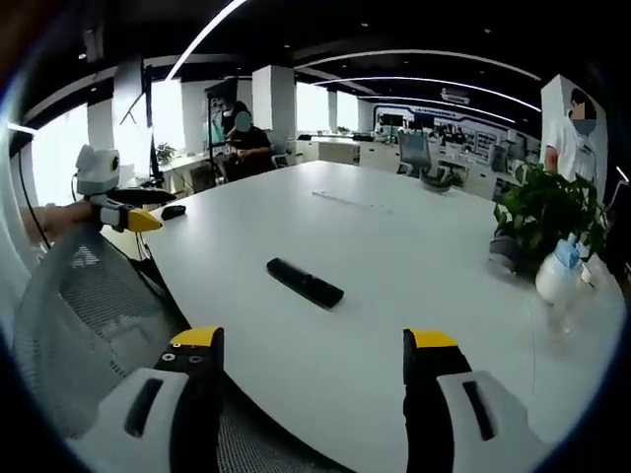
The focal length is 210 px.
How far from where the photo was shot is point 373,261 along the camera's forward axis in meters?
0.402

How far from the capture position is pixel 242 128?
2041mm

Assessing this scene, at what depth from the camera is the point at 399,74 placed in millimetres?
3610

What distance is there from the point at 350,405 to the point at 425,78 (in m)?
5.715

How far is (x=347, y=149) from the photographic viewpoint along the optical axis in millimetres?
2949

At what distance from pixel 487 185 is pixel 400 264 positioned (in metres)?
2.467

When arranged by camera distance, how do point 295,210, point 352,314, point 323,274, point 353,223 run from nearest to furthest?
point 352,314 → point 323,274 → point 353,223 → point 295,210

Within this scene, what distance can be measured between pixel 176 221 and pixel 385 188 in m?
0.818

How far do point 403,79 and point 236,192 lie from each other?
18.545ft

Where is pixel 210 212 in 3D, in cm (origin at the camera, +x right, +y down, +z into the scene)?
(-35.8, -8.2, 65.4)

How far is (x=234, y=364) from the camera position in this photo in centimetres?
21.5

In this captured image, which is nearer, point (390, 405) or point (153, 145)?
point (390, 405)

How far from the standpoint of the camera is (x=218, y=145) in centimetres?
189.5

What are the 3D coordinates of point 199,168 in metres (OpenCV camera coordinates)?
(-1.401, -0.824, 2.177)

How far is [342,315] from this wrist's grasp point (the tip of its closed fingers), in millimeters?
177

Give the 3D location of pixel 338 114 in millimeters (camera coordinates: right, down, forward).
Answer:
(725, -3527, 5263)

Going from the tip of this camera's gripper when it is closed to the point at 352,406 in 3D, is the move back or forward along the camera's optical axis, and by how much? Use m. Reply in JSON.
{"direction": "forward", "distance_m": 0.041}

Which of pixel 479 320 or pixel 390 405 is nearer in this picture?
pixel 390 405

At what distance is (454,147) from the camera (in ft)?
7.904

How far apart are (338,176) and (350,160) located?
221.9 centimetres

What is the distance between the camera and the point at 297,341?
9.95 inches

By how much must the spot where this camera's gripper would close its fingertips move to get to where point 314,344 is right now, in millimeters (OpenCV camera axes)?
(-11, 89, 121)

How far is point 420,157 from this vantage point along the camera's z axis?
2017 millimetres

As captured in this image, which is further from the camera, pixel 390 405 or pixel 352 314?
pixel 352 314

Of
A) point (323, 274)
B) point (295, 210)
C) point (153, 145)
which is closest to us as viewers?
point (323, 274)

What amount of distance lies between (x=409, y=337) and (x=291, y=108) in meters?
4.866

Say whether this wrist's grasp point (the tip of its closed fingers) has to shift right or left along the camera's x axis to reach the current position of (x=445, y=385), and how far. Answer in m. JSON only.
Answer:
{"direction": "right", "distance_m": 0.039}
